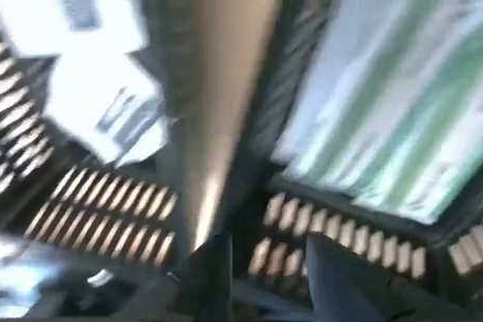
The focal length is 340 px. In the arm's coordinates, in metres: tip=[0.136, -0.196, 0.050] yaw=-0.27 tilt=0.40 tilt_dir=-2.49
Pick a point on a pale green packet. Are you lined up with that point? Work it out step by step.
Pale green packet: pixel (359, 85)
Spot straight below the gripper: (292, 172)
Offset right in the picture ≈ 0.019 m
Offset up in the picture ≈ 0.041 m
Picture right, in the arm's axes = (cos(yaw), sin(yaw)) = (cos(-0.27), sin(-0.27)) = (0.964, -0.267)
Picture up, in the arm's axes = (-sin(yaw), cos(yaw)) = (0.267, 0.964)
Move = offset right × picture right + offset up × picture up = 0.019 × (0.964, -0.267) + 0.041 × (0.267, 0.964) = (0.029, 0.034) m
Target = tip + move = (0.136, -0.196) + (0.029, 0.034) = (0.165, -0.162) m
Length of the move = √(0.029² + 0.034²) = 0.045 m
Lined up (within 0.02 m)? 0.045 ≥ 0.02, so no
